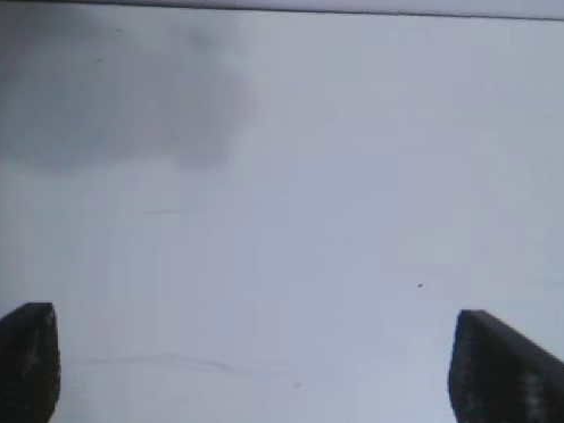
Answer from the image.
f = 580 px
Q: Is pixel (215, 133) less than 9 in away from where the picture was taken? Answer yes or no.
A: No.
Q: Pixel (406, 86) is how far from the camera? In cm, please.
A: 28.1 cm.
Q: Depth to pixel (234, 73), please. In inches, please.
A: 10.9 in.
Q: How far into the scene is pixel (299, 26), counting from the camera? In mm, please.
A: 280 mm.
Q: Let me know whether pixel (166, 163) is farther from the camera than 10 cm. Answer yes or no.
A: Yes.
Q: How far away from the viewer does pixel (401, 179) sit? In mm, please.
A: 280 mm.
